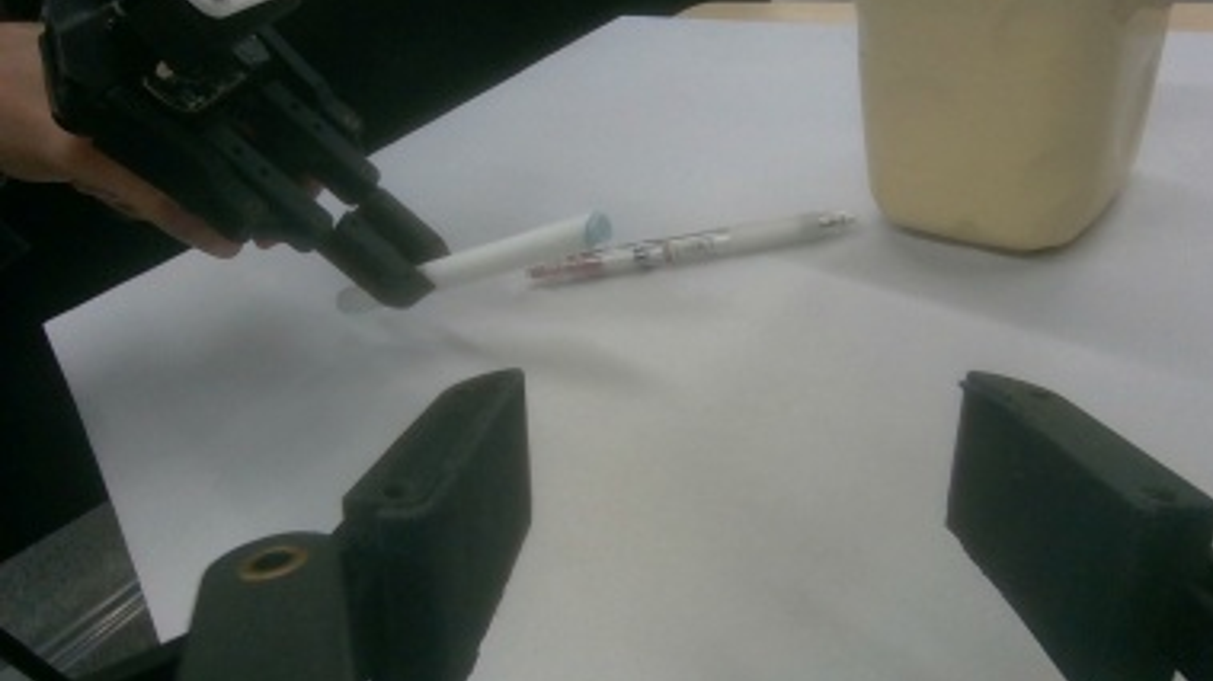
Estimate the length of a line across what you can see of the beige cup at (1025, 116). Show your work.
Actual span ≈ 9.5 cm
Edge pixels: (865, 116), (1144, 116)
Span in pixels = 1144 - 865 = 279 px
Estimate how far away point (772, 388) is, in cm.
23.9
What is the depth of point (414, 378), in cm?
29.4
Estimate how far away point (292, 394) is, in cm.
30.6
